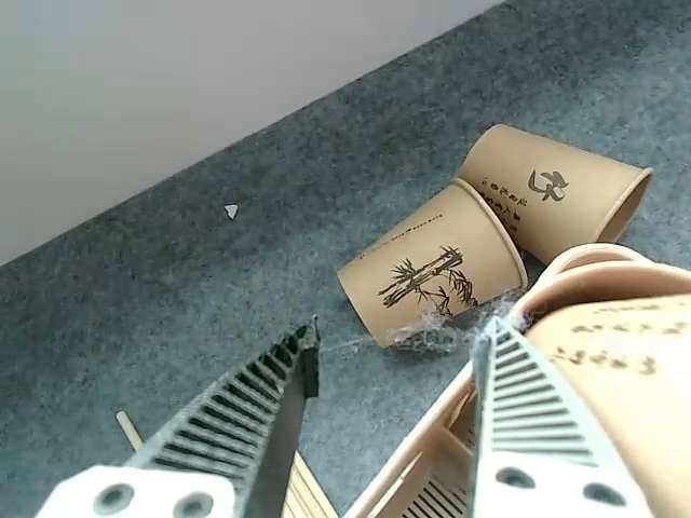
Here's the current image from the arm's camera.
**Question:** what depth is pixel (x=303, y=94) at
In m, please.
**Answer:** 0.383 meters

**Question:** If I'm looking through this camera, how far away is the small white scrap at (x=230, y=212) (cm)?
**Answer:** 36.6 centimeters

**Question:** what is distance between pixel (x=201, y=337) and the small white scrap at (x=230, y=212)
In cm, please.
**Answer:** 9.6 centimeters

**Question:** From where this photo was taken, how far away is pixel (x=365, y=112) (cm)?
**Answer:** 37.9 centimeters

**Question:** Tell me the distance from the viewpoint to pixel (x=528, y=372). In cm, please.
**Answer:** 10.3 centimeters

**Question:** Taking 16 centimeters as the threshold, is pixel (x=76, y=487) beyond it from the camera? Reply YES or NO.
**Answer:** NO

